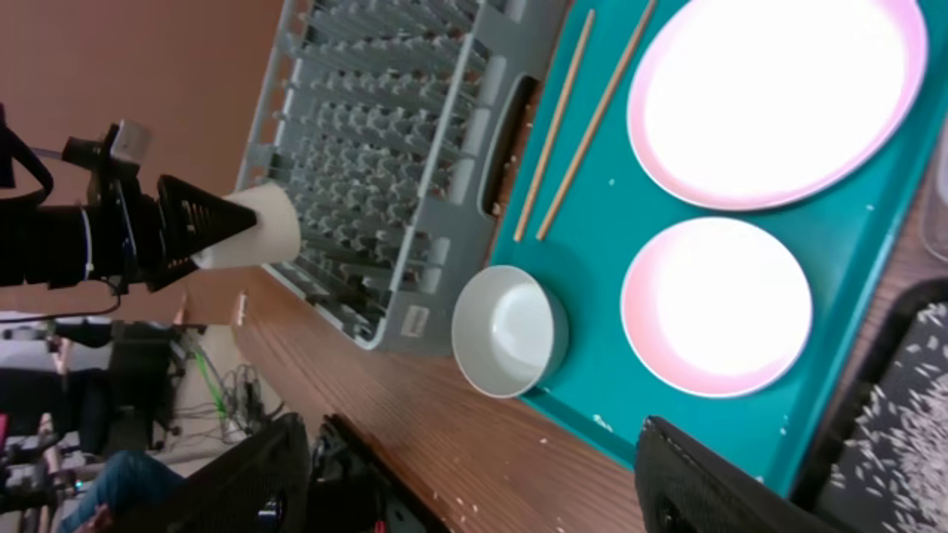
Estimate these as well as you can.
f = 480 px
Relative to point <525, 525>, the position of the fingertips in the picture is higher.
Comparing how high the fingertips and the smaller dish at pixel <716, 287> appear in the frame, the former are lower.
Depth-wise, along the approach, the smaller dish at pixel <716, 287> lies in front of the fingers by 24.2 cm.
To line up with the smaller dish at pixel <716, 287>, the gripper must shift right.
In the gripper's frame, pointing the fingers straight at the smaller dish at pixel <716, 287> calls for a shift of 17.9 cm right and 9.0 cm down.
